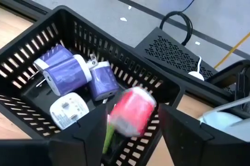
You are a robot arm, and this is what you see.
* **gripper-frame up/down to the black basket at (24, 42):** up: 4.3cm
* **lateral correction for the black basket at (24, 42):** left
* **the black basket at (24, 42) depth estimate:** 14.1cm
